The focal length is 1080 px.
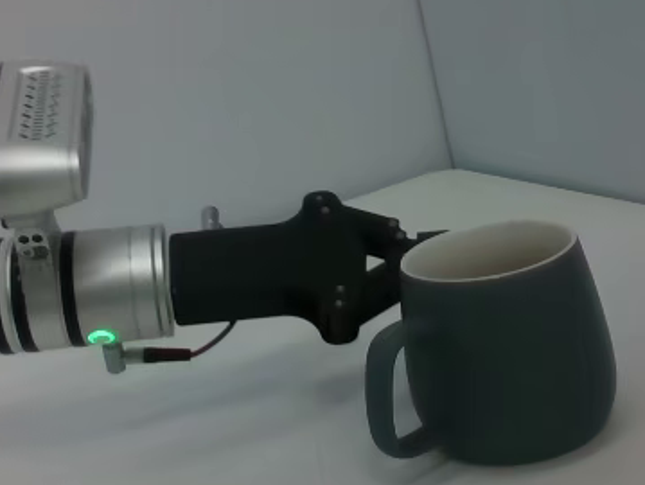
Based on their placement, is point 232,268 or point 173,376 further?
point 173,376

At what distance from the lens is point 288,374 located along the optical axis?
0.62 m

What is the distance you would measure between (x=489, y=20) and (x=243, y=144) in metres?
0.23

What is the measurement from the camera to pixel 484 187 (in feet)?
3.01

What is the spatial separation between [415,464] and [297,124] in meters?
0.50

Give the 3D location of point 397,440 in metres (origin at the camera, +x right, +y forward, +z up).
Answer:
(0.033, 0.481, -0.088)

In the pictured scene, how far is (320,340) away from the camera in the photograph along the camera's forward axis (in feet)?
2.17

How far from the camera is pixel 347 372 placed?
1.994ft

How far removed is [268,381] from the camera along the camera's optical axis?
619mm

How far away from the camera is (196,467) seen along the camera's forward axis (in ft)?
1.76

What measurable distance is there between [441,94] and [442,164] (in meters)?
0.07

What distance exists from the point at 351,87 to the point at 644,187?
0.30 m

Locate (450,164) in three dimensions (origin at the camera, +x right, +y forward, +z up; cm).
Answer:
(11.9, 101.2, 7.3)

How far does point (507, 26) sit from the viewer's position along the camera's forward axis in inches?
33.80

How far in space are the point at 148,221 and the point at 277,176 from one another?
0.12 metres

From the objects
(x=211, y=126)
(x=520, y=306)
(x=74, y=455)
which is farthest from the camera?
(x=211, y=126)

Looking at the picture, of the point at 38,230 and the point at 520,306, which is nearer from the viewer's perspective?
the point at 520,306

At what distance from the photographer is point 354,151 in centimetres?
97.6

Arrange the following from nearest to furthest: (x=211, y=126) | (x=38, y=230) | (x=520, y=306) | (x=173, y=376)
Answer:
(x=520, y=306)
(x=38, y=230)
(x=173, y=376)
(x=211, y=126)

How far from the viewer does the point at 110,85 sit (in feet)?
2.89

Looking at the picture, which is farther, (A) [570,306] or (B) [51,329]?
(B) [51,329]

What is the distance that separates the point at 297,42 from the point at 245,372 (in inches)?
15.28

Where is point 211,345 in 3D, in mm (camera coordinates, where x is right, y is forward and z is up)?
(-70, 687, -65)
